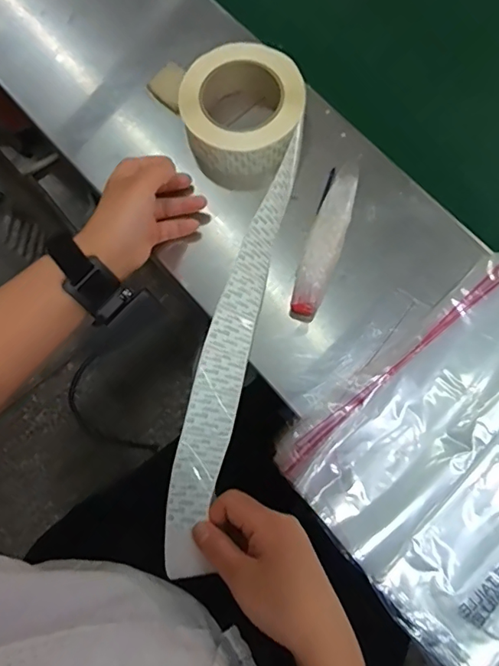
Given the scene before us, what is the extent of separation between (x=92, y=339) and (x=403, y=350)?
89.8 centimetres

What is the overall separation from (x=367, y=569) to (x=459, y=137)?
668 millimetres

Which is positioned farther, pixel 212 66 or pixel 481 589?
pixel 212 66

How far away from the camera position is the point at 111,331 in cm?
117.4

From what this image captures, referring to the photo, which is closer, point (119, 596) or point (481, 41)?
point (119, 596)

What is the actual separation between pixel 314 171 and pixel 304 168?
0.012 m

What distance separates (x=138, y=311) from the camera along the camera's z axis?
117.5 cm

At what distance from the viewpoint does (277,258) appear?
1.590ft

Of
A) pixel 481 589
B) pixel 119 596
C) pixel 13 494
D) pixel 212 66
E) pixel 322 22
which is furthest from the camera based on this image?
pixel 13 494

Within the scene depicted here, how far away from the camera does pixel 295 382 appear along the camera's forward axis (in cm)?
45.3

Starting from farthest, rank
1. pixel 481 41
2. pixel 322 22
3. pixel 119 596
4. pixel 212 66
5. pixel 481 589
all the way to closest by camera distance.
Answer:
pixel 322 22
pixel 481 41
pixel 212 66
pixel 481 589
pixel 119 596

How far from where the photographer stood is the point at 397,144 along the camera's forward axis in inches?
32.95

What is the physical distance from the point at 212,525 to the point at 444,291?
287 millimetres

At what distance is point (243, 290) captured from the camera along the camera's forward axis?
45.1cm

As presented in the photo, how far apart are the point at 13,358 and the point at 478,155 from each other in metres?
0.719

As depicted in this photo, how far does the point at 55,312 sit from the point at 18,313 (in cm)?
2.8

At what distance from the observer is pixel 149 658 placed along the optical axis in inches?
10.17

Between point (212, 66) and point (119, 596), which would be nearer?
point (119, 596)

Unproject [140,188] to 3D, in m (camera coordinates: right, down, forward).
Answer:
(-0.090, -0.119, 0.416)

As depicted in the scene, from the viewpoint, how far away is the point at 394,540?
40.6cm

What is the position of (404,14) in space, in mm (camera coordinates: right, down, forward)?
(241, -496, 784)

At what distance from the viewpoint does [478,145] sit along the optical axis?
770mm

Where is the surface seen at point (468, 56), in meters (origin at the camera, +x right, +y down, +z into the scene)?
(0.332, -0.418, 0.762)
